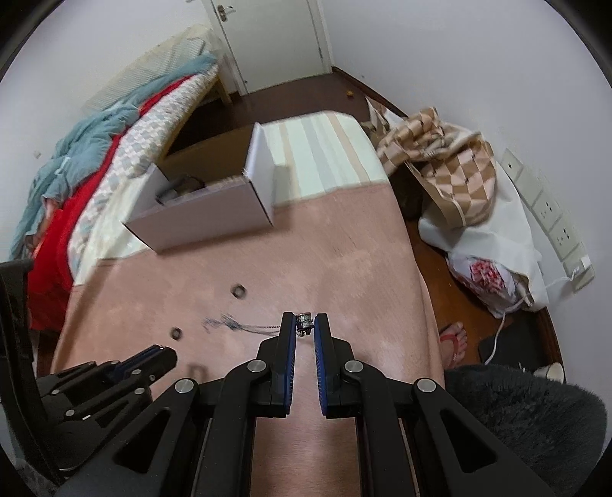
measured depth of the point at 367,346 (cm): 17.7
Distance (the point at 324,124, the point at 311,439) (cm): 41.8
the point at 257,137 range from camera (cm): 24.4
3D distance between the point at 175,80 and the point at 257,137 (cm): 170.6
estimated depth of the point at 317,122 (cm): 35.4
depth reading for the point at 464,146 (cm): 51.5
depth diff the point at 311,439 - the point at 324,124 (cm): -20.1
